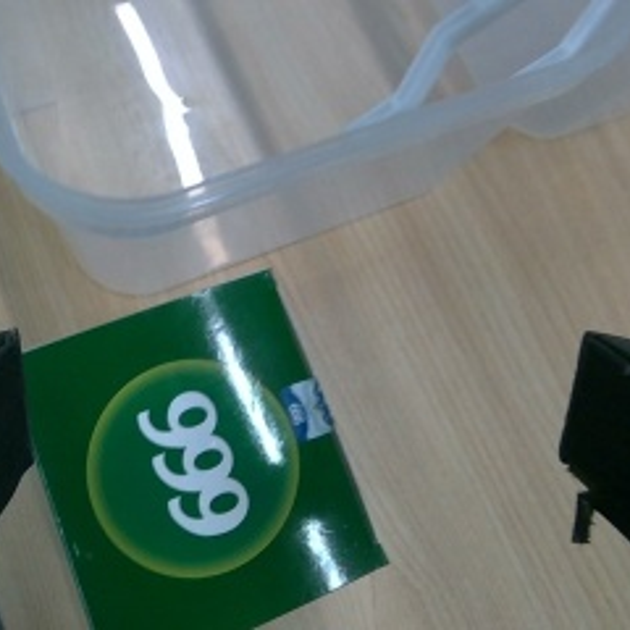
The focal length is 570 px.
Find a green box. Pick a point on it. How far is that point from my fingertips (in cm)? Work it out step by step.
Where the fingertips would meet: pixel (288, 347), depth ~ 11.2 cm
Green box: pixel (213, 526), depth ~ 14.2 cm
Forward = object depth - fingertip depth = 14.2 - 11.2 = 3.0 cm
Right of the fingertips ~ -1.6 cm
Down from the fingertips ~ 4.6 cm
Distance = sqrt(forward**2 + right**2 + down**2) = sqrt(3.0**2 + (-1.6)**2 + 4.6**2) = 5.7 cm
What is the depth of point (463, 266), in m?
0.25
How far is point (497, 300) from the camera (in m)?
0.25
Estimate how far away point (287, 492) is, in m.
0.15
